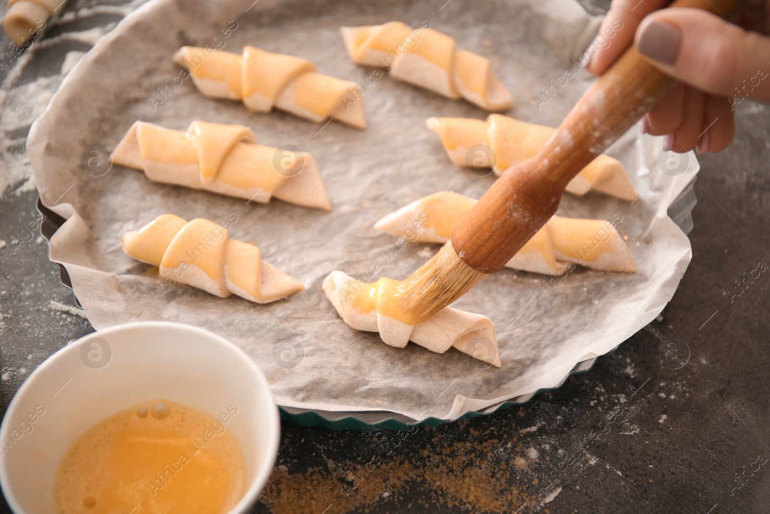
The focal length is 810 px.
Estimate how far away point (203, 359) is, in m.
0.247
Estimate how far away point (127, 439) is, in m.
0.248
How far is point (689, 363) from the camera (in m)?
0.321
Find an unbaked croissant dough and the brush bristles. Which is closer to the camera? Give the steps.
Unbaked croissant dough: pixel (533, 254), depth ~ 34.4 cm
Brush bristles: pixel (437, 284), depth ~ 30.0 cm
Compare the depths: 30.0 < 34.4
Closer to the camera: brush bristles
